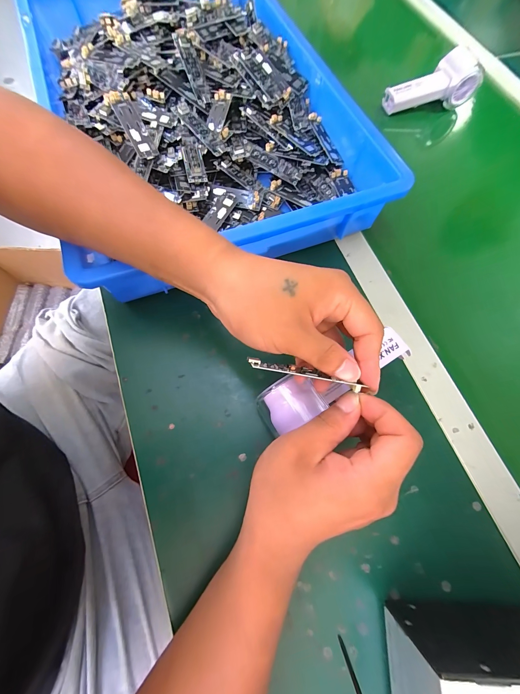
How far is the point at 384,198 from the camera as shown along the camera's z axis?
0.282 m

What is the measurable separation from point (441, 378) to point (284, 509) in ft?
0.776

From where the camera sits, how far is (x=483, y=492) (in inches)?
10.02

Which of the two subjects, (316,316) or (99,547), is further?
(99,547)

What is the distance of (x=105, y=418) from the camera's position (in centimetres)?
41.3

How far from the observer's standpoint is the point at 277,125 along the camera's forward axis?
37.0 centimetres

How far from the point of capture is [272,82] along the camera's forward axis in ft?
1.228

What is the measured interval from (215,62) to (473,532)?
0.643 metres

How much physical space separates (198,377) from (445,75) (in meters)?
0.610

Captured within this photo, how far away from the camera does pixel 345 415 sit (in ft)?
0.617

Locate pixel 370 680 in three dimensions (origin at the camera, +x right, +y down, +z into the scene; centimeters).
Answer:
(8.6, 26.1, 20.7)

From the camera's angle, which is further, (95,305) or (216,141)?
(95,305)

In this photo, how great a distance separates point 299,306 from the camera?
0.170m

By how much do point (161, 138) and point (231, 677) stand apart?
1.654ft

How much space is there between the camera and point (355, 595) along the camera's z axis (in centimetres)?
22.6

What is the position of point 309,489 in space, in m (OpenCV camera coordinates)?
(0.030, 0.087, 0.162)

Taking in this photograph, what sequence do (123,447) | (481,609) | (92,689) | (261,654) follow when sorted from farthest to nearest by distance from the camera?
(123,447) > (92,689) > (481,609) > (261,654)

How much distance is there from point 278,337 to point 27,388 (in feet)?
1.358

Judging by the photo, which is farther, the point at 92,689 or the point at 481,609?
the point at 92,689

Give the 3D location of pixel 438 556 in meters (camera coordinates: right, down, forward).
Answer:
(0.161, 0.189, 0.238)

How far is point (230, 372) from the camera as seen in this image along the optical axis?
28.9 centimetres

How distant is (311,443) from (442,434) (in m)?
0.179

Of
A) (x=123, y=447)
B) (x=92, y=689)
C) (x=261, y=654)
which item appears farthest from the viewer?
(x=123, y=447)
